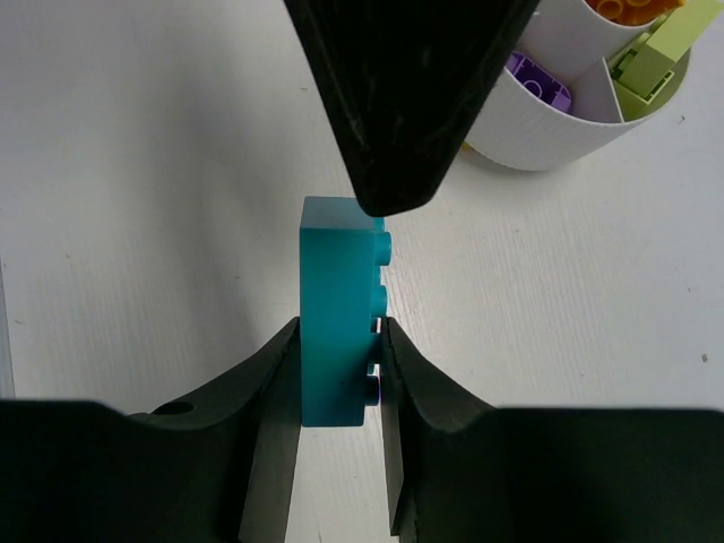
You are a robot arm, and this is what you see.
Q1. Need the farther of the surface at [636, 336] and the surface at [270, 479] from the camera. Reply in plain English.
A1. The surface at [636, 336] is further away.

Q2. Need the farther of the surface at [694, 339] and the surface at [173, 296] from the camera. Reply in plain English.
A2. The surface at [694, 339] is further away.

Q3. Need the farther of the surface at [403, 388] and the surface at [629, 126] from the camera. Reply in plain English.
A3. The surface at [629, 126] is further away.

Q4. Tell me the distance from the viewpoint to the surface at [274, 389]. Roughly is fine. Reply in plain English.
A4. That's 9 cm.

